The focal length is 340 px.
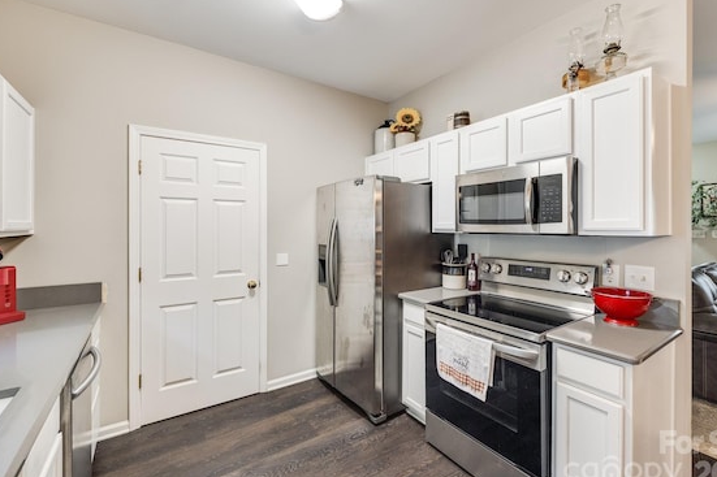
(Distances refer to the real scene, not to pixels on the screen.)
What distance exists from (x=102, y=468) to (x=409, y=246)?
2295mm

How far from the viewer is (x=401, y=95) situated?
135 inches

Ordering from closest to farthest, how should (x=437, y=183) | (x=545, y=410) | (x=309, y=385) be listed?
(x=545, y=410) → (x=437, y=183) → (x=309, y=385)

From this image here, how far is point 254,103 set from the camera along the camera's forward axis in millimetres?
2864

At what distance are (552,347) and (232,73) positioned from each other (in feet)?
9.56

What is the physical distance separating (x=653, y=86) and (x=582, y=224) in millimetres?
690

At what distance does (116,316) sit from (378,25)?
8.62 feet

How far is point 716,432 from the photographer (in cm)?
222

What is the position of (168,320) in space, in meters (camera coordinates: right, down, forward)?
(-1.36, 0.59, 2.56)

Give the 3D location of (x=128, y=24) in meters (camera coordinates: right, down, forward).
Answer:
(-1.52, -1.43, 2.31)

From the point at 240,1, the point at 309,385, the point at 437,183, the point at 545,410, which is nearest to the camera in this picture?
the point at 545,410

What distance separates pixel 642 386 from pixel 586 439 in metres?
0.32

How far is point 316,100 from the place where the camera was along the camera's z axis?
316 cm

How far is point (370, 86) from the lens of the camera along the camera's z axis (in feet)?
10.5

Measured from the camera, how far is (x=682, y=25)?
1.56m

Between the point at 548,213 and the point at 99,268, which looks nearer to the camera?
the point at 548,213

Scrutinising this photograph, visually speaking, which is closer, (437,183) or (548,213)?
(548,213)

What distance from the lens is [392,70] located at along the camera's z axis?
9.45 feet

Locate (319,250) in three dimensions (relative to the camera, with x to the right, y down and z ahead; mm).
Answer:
(-339, 100, 3092)

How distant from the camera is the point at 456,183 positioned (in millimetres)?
2335

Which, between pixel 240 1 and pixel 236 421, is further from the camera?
pixel 236 421

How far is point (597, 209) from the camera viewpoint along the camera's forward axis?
5.40 ft

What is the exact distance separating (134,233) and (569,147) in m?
2.77
